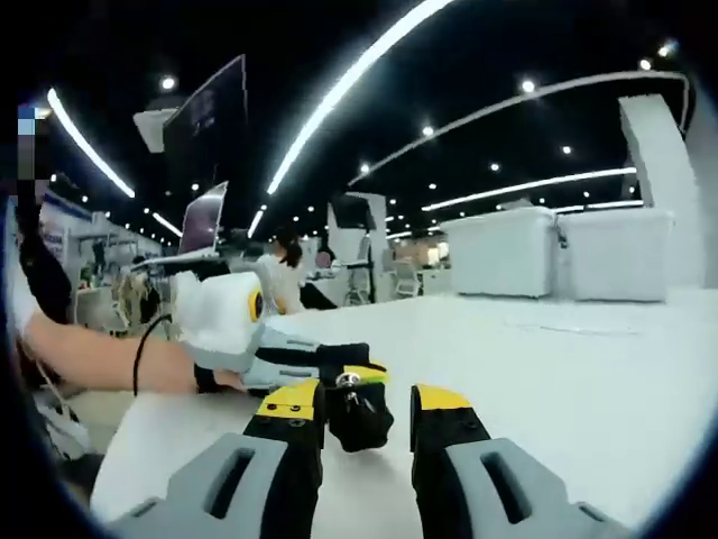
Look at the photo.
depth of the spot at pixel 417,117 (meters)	2.77
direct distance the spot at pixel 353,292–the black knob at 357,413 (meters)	2.38
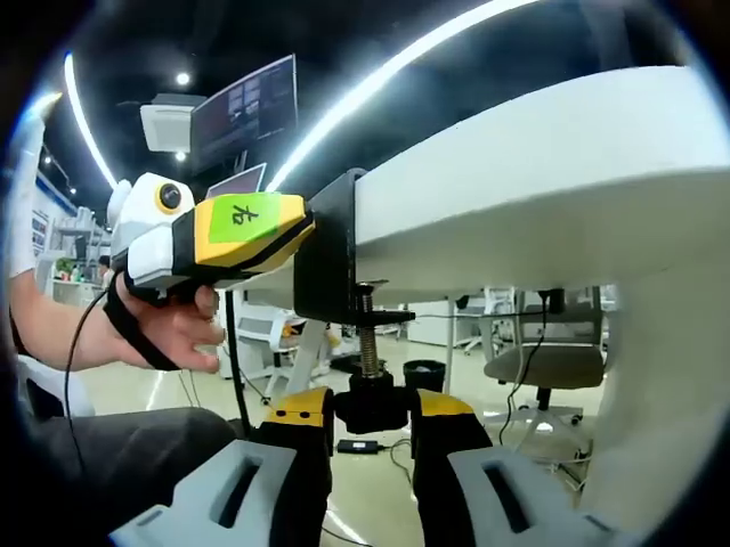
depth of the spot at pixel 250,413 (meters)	1.09
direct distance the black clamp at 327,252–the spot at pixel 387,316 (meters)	0.03
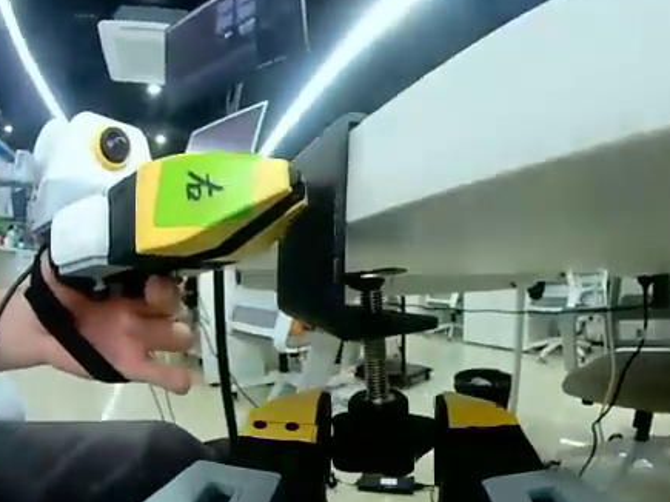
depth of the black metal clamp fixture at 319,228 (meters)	0.08
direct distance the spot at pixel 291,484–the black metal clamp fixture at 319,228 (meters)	0.06
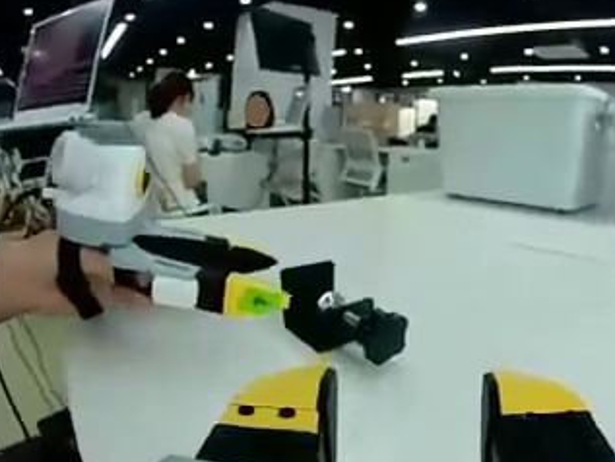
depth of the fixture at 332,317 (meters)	0.29
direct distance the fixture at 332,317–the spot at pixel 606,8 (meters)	5.45
